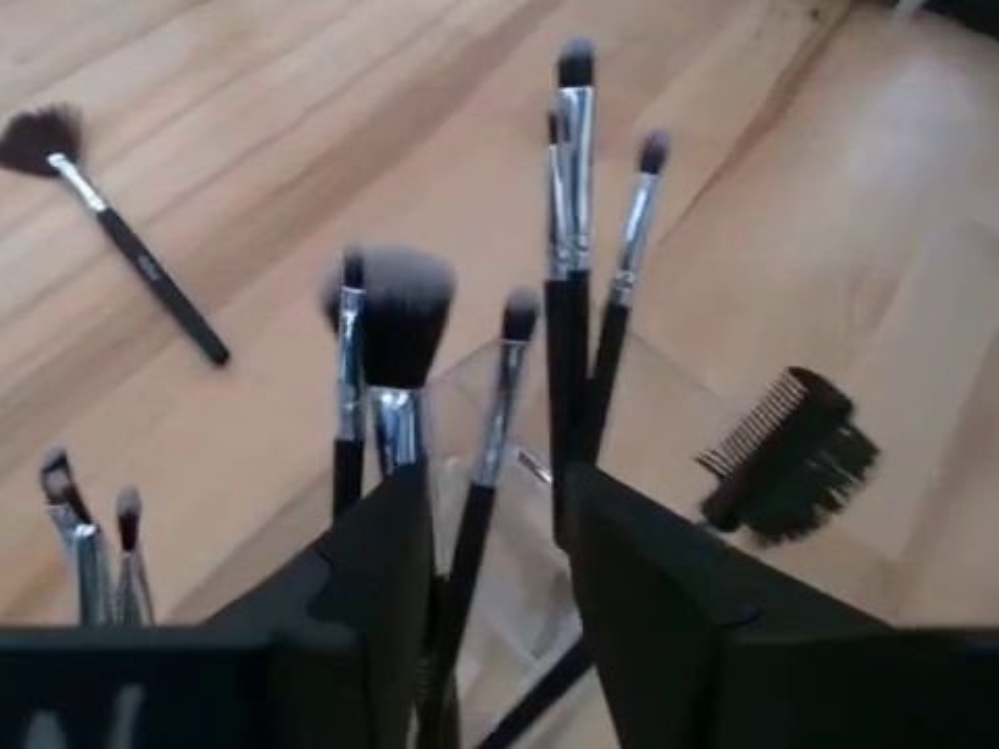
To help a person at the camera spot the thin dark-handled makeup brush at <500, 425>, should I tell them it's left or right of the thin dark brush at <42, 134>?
right

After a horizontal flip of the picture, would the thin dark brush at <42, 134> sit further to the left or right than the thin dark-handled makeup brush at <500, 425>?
right

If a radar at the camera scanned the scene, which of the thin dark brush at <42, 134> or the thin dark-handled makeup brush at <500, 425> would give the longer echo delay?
the thin dark brush

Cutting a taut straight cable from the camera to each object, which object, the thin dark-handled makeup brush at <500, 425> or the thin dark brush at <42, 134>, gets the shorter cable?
the thin dark-handled makeup brush

